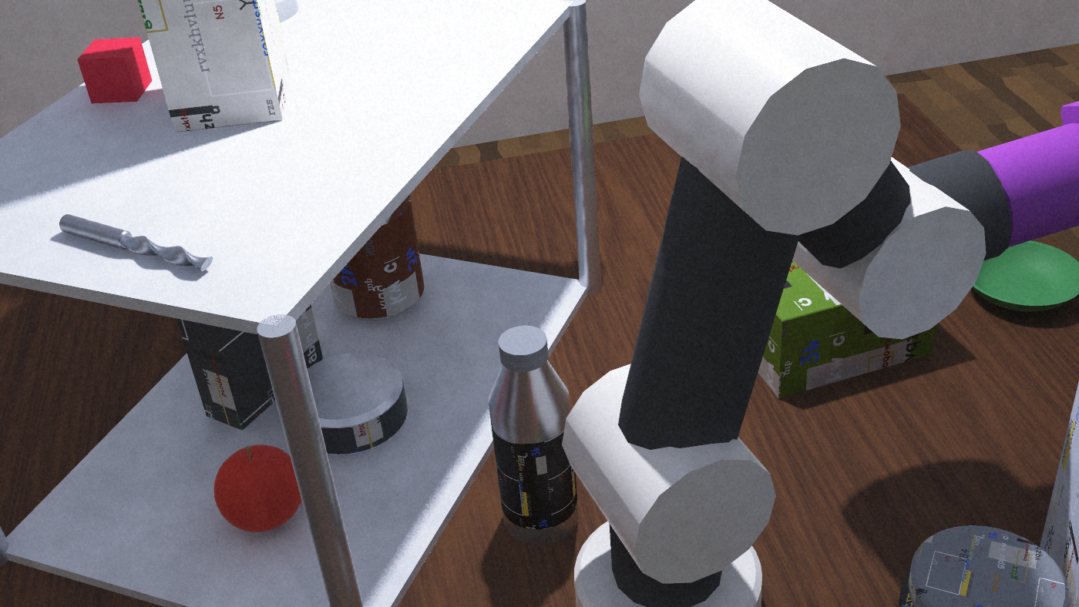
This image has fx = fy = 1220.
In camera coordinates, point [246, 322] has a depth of 0.604 m.
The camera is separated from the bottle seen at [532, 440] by 0.764 m.
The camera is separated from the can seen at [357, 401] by 0.888 m.
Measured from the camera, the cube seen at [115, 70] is 0.806 m away.
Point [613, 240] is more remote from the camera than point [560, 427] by 0.346 m.
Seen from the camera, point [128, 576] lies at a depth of 0.813 m.
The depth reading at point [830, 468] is 0.857 m.
